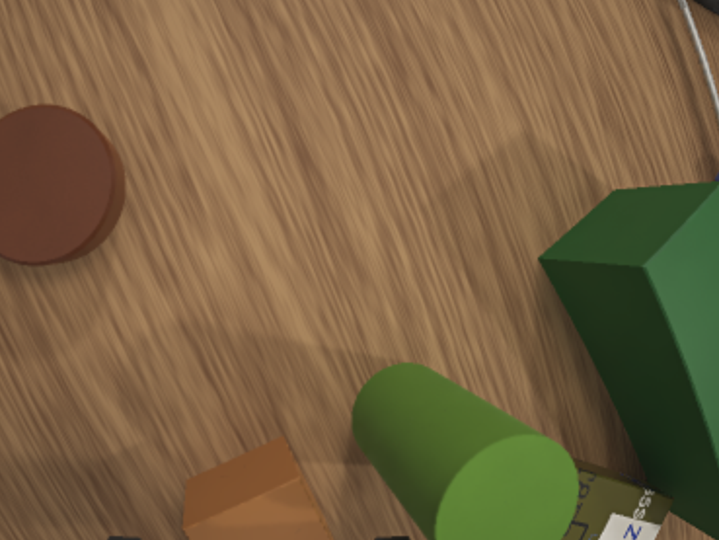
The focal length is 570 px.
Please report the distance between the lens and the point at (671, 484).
Around 0.21 metres.
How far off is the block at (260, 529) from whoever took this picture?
Around 0.15 metres.
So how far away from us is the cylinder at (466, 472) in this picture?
Around 0.12 metres.
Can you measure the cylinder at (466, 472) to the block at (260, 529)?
Around 0.07 metres.
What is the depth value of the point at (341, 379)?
Around 0.19 metres.
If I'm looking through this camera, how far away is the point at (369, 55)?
Around 0.19 metres.
